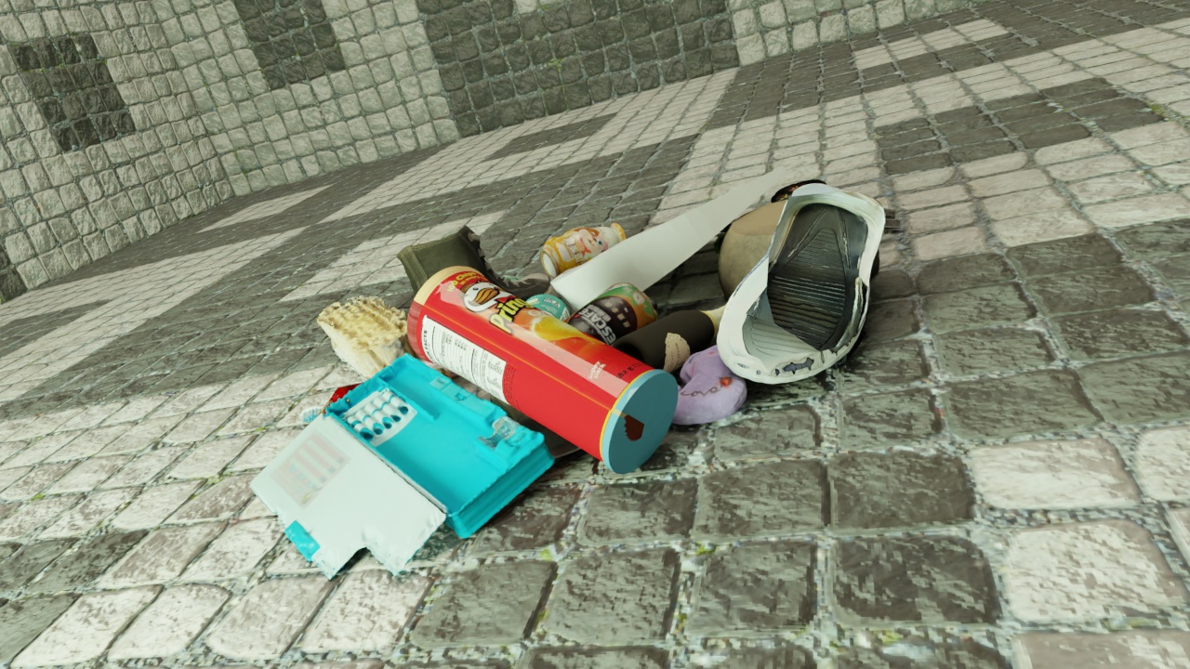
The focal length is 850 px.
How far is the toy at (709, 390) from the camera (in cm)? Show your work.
Opposite edges: (710, 347), (710, 423)
Actual size across the view ≈ 6.1 cm
Apparent size = 423 - 347 = 76 px
Depth = focal length · actual size / apparent size = 850 · 6.1 / 76 = 68.2 cm
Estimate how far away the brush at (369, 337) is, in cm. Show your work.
Opposite edges: (331, 303), (373, 376)
Actual size across the view ≈ 10.0 cm
Apparent size = √((373 - 331)² + (376 - 303)²) = 84 px
Depth = focal length · actual size / apparent size = 850 · 10.0 / 84 = 101.2 cm
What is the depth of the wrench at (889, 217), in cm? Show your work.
Opposite edges: (726, 230), (896, 212)
Actual size across the view ≈ 20.1 cm
Apparent size = √((896 - 726)² + (230 - 212)²) = 171 px
Depth = focal length · actual size / apparent size = 850 · 20.1 / 171 = 99.9 cm
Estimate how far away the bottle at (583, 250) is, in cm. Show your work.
Opposite edges: (541, 265), (621, 225)
Actual size across the view ≈ 11.5 cm
Apparent size = √((621 - 541)² + (265 - 225)²) = 89 px
Depth = focal length · actual size / apparent size = 850 · 11.5 / 89 = 109.8 cm
